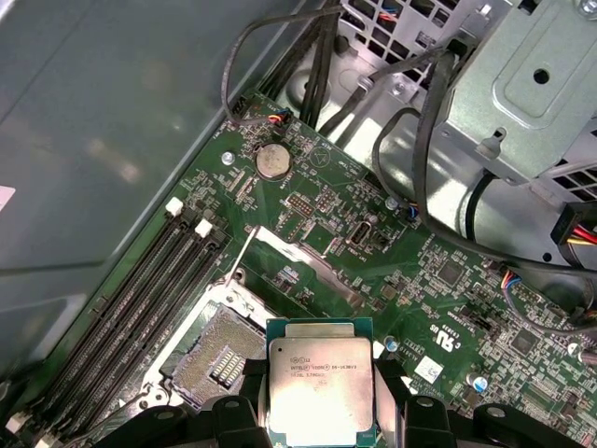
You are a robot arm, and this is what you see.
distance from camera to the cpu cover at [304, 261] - 21.7 centimeters.
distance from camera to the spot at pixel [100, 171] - 15.2 centimeters.
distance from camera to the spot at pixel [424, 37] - 18.7 centimeters.
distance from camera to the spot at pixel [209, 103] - 19.7 centimeters.
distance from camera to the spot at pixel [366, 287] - 21.6 centimeters.
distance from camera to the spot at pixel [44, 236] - 14.8 centimeters.
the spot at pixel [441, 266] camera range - 21.6 centimeters.
